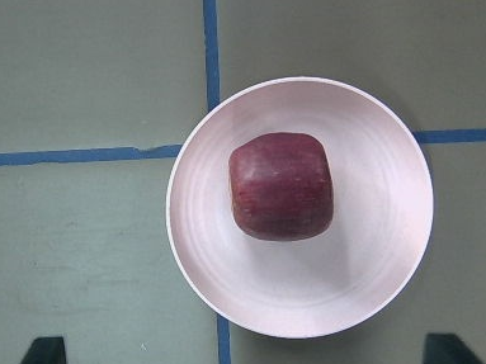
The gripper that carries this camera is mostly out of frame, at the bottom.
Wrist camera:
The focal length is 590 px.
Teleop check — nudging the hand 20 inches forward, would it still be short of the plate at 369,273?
no
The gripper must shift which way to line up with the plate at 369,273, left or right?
right
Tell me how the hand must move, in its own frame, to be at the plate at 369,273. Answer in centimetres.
right: 11.3 centimetres, down: 7.5 centimetres, forward: 29.7 centimetres
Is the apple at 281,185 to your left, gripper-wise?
no
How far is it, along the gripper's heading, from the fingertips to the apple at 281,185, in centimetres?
22.8 centimetres
